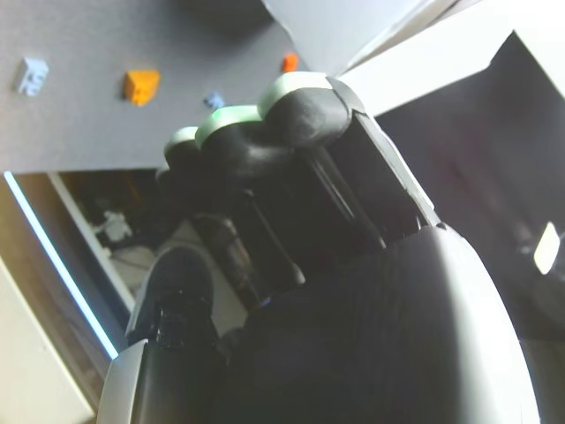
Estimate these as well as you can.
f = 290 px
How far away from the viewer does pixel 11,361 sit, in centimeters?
42.5 cm
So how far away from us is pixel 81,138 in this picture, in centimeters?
35.0 cm
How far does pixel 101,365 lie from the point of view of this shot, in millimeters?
494 mm
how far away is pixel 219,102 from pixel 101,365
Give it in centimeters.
48.3 cm
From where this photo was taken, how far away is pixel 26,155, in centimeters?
32.1 cm
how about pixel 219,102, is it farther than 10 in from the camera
yes
